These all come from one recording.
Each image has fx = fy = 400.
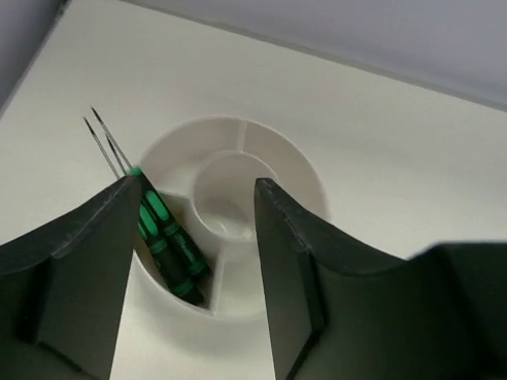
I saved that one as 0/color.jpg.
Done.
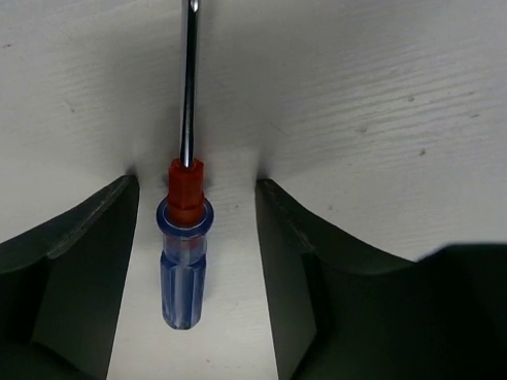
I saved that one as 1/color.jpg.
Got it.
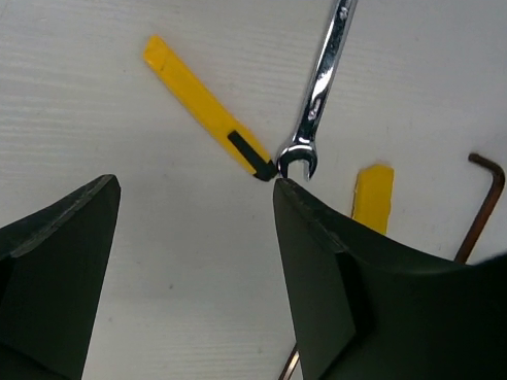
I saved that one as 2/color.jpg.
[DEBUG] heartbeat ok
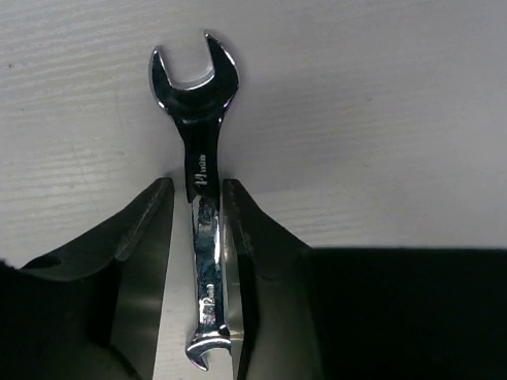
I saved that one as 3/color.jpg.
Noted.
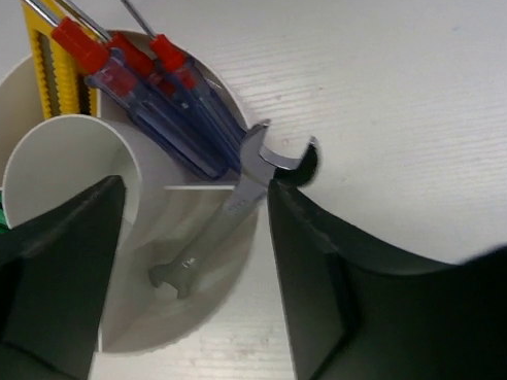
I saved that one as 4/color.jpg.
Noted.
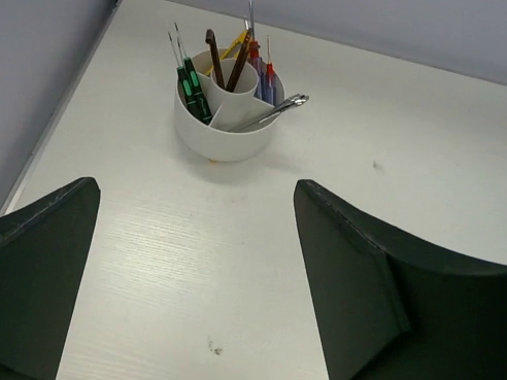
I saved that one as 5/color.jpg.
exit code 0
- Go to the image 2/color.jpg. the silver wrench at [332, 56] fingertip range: 12.3cm
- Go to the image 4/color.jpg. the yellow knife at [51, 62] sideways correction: left: 6.5cm
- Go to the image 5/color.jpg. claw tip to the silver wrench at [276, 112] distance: 37.9cm
